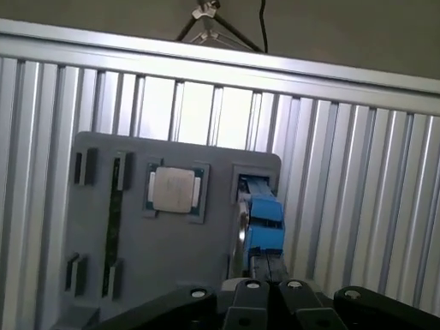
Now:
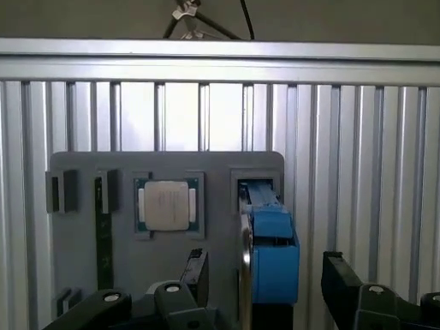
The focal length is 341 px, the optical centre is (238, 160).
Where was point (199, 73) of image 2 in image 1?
[215, 76]
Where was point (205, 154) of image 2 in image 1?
[212, 149]
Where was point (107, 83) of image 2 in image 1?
[133, 76]
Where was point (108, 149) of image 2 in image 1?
[127, 134]
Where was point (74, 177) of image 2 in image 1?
[95, 155]
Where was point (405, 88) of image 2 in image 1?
[395, 112]
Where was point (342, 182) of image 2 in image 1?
[330, 187]
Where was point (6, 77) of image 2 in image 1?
[45, 60]
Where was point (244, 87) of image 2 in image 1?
[253, 93]
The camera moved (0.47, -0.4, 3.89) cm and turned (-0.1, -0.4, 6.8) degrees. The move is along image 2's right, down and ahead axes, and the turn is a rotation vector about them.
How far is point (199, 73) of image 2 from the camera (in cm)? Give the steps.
Match in image 1: (215, 76)
Lens distortion: small
With the camera's turn undone = (215, 76) rotated by (0.1, 0.4, -6.8) degrees = (208, 79)
Shift in x = 208 - 199 = 9 px, too small to triangulate
Estimated depth ≈ 30.1 cm
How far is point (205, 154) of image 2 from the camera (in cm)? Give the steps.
Match in image 1: (212, 149)
Lens distortion: small
With the camera's turn undone = (212, 149) rotated by (0.1, 0.4, -6.8) degrees = (213, 151)
Shift in x = 213 - 205 = 8 px, too small to triangulate
Estimated depth ≈ 29.8 cm
